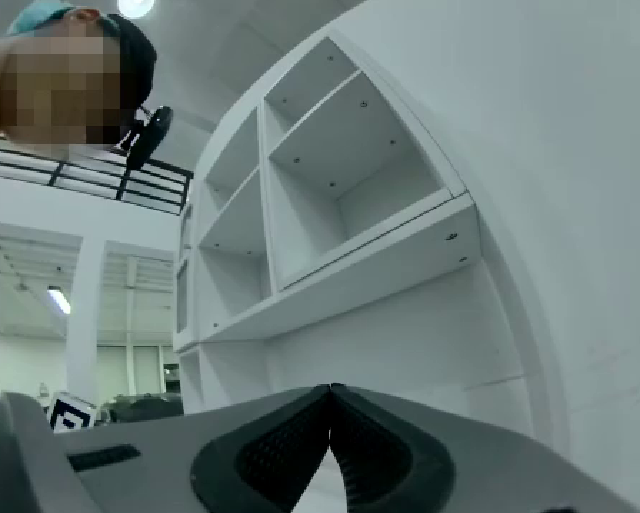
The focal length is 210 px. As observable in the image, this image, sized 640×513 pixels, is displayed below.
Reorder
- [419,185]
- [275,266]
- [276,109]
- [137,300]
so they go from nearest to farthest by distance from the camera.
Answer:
[275,266] → [419,185] → [276,109] → [137,300]

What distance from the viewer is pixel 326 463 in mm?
456

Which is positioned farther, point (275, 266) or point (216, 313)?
point (216, 313)

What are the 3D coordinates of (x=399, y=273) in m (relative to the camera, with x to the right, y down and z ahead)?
(0.123, 0.026, 0.322)

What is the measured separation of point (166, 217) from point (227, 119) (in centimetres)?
119.5

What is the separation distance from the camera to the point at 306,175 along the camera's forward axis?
0.52 m

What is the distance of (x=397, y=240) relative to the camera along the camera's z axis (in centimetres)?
21.7

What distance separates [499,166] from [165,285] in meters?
3.35

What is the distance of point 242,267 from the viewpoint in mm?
780

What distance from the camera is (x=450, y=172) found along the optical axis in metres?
0.19

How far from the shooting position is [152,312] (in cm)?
341.3

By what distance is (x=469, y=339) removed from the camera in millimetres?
340

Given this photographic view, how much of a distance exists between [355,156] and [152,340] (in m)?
5.70

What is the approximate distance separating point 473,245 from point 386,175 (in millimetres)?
319

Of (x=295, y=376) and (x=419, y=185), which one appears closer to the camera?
(x=419, y=185)

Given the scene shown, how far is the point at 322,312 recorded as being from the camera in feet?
1.58

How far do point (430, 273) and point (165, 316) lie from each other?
476.3cm

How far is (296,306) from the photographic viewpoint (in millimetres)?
384

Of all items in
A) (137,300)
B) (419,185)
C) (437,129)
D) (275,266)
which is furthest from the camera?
(137,300)

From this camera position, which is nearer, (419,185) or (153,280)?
(419,185)

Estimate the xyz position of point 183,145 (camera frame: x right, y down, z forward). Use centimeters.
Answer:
(-239.7, -199.1, 330.9)

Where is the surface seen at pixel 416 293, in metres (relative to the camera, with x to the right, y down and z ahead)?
(0.207, 0.078, 0.432)

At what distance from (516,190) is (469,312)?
0.834ft
